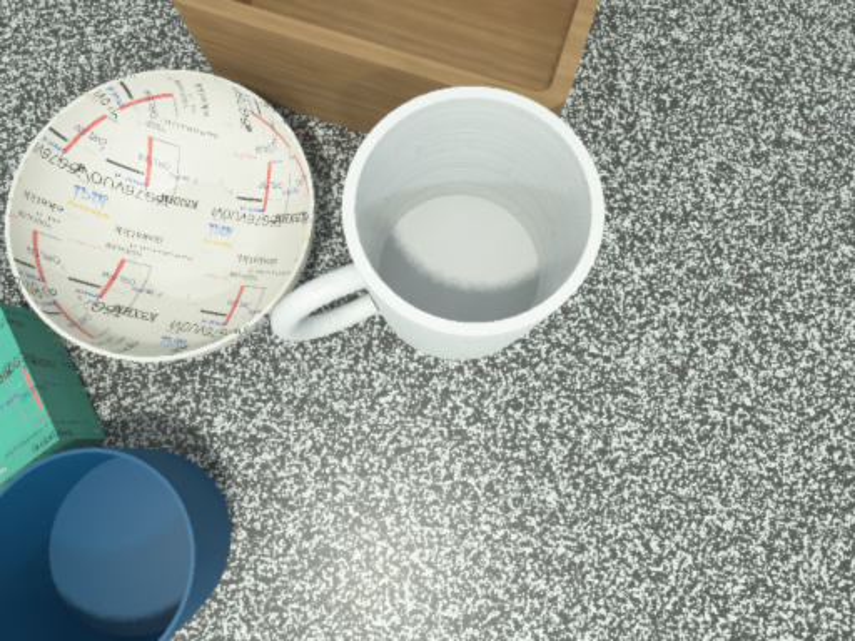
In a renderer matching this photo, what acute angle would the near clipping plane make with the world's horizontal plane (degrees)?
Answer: 10°
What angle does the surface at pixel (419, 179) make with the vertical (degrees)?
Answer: 2°
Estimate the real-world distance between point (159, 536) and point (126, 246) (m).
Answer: 0.138 m
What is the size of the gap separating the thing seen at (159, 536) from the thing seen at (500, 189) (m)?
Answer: 0.069 m
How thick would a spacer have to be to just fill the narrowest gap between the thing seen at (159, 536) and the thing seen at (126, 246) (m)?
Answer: 0.035 m
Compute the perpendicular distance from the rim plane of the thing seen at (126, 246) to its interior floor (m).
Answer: 0.042 m
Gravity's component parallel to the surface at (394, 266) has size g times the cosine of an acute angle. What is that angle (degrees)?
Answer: 90°
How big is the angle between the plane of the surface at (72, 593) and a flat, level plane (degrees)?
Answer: 1°
